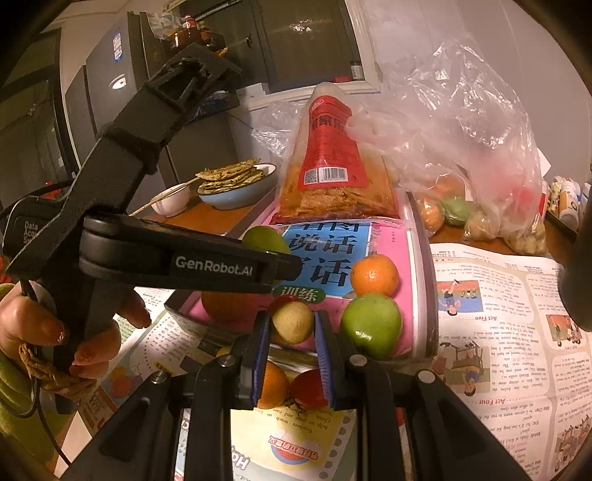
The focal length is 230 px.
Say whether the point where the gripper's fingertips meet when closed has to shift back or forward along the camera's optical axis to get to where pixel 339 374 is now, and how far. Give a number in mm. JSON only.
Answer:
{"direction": "back", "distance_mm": 56}

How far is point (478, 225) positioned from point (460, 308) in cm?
13.8

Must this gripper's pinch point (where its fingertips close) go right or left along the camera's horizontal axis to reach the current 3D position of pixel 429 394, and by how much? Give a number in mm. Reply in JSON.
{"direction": "right", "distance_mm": 43}

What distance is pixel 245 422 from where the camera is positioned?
129mm

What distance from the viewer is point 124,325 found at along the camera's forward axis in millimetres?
223

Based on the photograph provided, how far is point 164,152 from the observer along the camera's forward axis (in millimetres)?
797

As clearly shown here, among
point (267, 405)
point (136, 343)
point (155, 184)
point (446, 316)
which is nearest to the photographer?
point (267, 405)

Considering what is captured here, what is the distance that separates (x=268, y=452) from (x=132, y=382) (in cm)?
15.2

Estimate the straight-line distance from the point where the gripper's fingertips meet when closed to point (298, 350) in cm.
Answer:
2.0

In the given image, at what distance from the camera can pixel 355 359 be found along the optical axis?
0.259 ft

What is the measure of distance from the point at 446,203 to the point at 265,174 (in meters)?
0.41

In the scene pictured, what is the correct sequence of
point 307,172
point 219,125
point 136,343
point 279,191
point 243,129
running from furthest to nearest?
point 243,129 > point 219,125 > point 279,191 > point 307,172 > point 136,343

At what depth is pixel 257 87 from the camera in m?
1.06

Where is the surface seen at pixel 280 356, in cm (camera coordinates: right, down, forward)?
(-1.0, 6.7, 14.5)

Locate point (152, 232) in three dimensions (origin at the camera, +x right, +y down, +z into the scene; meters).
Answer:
(-0.044, -0.008, 0.061)

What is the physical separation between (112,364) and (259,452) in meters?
0.20

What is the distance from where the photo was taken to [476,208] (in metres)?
0.23

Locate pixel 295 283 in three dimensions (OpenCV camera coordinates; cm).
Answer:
(0.1, 2.4, 22.3)

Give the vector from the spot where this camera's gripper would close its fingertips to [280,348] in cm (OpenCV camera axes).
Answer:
(-1.0, 2.0, 0.5)

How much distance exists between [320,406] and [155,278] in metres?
0.12

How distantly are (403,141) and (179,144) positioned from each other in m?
1.00

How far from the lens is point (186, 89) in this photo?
6.4cm

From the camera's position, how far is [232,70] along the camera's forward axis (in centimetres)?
7.3

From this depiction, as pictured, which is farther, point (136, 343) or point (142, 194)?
point (142, 194)

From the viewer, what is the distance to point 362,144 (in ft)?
0.93

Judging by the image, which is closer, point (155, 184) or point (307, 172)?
point (307, 172)
